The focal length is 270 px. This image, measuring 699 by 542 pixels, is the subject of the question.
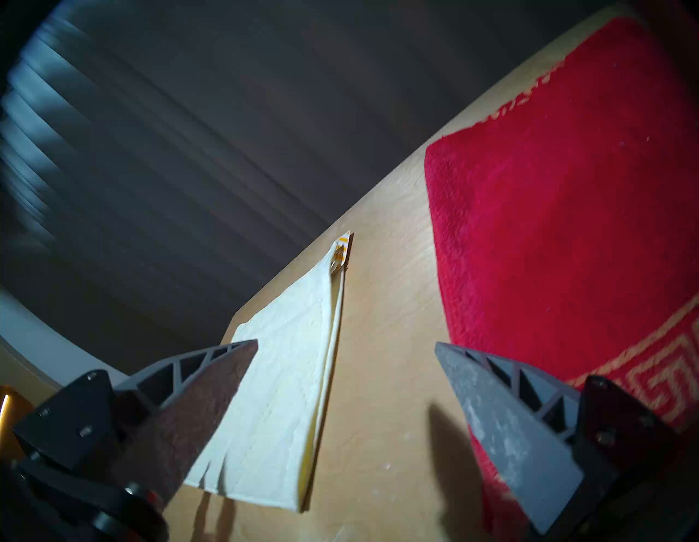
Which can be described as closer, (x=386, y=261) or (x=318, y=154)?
(x=386, y=261)

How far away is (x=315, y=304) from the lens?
1.087ft

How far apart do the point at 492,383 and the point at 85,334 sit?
7.712 feet

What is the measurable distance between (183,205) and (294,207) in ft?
1.742

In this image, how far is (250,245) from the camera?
1.270m

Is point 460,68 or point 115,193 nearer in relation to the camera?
point 460,68

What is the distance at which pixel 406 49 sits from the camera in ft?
2.319

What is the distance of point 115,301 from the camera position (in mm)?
1726

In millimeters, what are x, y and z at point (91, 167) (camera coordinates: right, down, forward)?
(-1237, -490, 1049)

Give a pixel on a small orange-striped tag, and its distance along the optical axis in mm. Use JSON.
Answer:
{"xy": [342, 250], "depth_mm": 382}

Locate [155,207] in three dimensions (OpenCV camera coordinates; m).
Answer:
(-0.911, -0.292, 1.175)

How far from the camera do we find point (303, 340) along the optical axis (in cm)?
30.7

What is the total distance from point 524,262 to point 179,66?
3.832ft

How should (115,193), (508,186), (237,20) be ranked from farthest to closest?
1. (115,193)
2. (237,20)
3. (508,186)

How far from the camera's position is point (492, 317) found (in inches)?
5.88

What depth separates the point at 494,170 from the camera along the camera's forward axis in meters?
0.217

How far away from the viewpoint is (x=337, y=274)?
35.4 centimetres

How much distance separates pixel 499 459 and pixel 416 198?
296 millimetres
